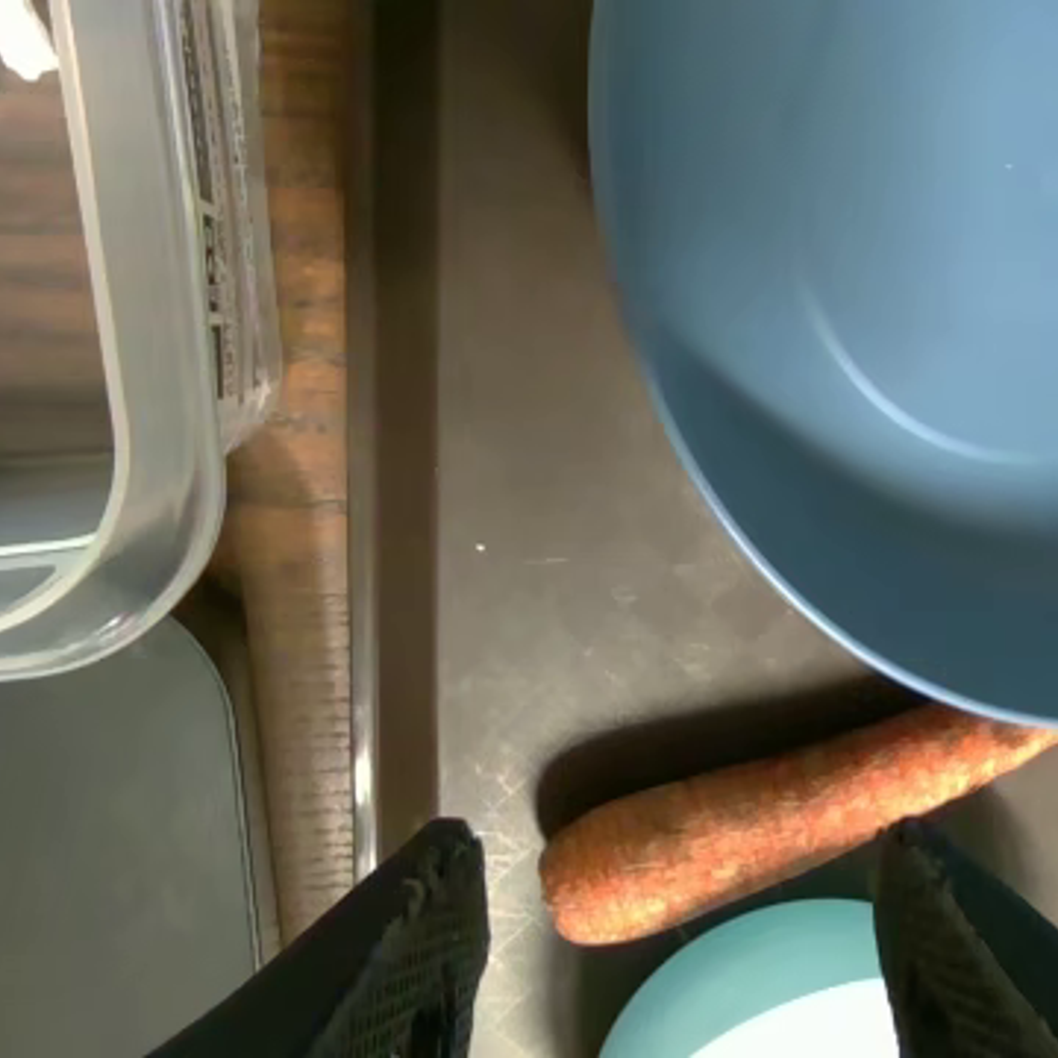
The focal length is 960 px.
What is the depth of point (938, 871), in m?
0.077
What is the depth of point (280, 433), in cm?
18.0
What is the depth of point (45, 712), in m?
0.181
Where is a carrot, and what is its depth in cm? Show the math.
Location: (695, 841)
Endpoints: (785, 756), (820, 862)
Apparent size = sqrt((820 - 785)^2 + (862 - 756)^2) = 112 px
True size ≈ 2.2 cm
Distance = focal length * true size / apparent size = 960 * 2.2 / 112 = 18.9 cm
